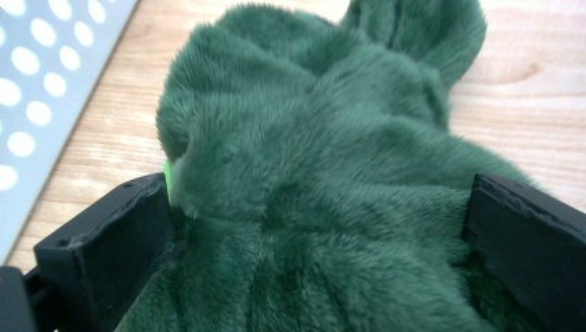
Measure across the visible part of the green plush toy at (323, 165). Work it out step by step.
Physical size ≈ 9.6 cm
Endpoints: (171, 166), (511, 165)
Size in pixels = √((511 - 171)² + (166 - 165)²) = 340 px
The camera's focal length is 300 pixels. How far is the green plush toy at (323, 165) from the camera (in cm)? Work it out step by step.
Depth = focal length × physical size / size in pixels = 300 × 9.6 / 340 = 8.5 cm
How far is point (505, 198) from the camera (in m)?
0.07
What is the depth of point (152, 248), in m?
0.07
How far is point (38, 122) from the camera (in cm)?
12.9
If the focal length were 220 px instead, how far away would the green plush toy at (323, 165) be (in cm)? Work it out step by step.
Depth = focal length × physical size / size in pixels = 220 × 9.6 / 340 = 6.2 cm
